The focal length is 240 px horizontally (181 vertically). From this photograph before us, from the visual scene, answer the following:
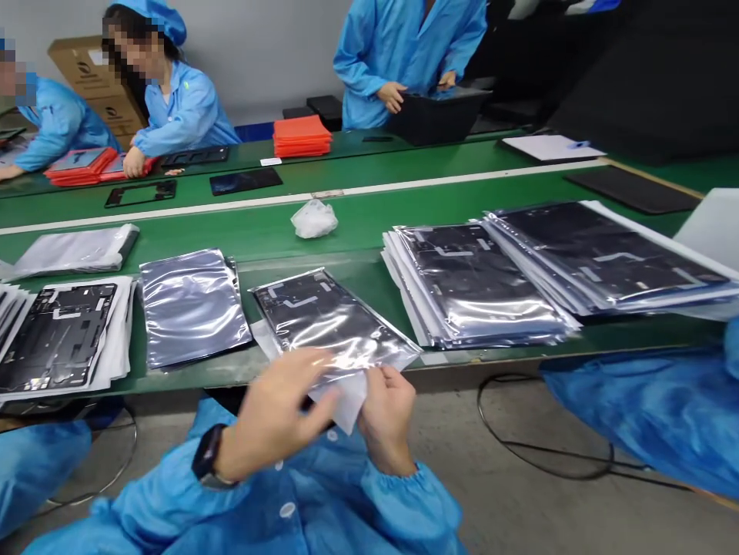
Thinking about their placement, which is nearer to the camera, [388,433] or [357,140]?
[388,433]

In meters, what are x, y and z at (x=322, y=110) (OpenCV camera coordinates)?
(-0.402, -2.074, 2.258)

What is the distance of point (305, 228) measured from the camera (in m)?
0.59

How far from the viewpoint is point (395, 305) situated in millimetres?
556

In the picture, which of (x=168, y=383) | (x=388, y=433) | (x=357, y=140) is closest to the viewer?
(x=388, y=433)

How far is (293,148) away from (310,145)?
0.07 metres

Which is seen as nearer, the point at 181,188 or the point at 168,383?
the point at 168,383

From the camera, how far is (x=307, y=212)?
1.845 ft

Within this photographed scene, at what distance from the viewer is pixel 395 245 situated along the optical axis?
1.781 feet

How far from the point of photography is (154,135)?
650 millimetres

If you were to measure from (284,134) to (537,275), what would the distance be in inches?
38.79

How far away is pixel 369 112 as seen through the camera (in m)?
1.14

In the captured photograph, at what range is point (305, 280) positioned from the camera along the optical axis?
52.3cm

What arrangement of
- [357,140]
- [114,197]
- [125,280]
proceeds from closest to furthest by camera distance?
1. [125,280]
2. [114,197]
3. [357,140]

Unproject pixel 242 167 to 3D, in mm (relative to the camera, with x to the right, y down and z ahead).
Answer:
(-479, -587, 856)

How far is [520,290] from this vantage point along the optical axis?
541 mm

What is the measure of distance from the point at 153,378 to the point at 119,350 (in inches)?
3.80

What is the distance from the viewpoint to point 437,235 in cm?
57.9

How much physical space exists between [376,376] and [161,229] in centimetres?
72.3

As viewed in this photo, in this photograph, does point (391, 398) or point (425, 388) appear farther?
point (425, 388)

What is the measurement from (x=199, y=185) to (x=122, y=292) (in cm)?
62.6

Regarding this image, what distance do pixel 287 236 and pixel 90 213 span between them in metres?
0.70

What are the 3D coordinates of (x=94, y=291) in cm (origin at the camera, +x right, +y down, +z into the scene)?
(-56.3, 4.3, 34.9)
